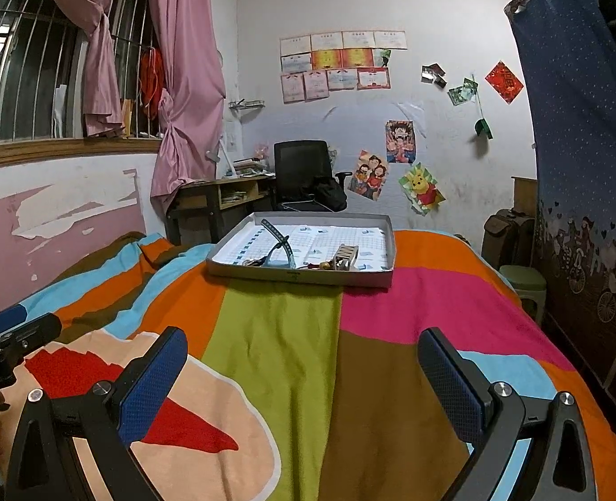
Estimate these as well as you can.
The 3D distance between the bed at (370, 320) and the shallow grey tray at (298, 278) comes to 0.14 m.
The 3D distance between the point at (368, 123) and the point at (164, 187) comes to 1.67 m.
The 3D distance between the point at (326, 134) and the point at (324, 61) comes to 0.70 m.
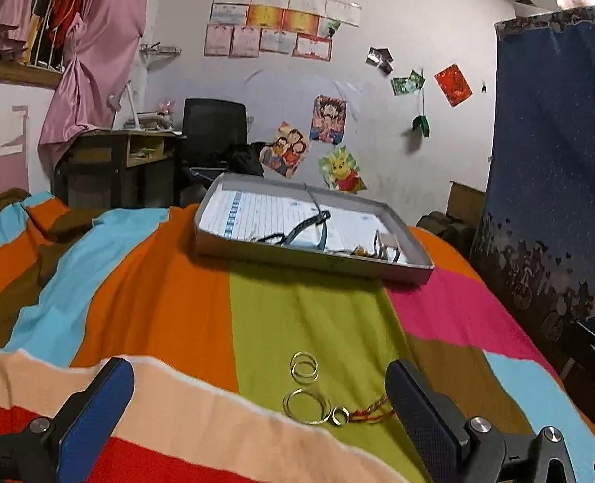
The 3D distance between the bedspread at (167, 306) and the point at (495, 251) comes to 1.30 m.
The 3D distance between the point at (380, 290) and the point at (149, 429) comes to 0.33 m.
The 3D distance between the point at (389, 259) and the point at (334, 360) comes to 0.17 m.
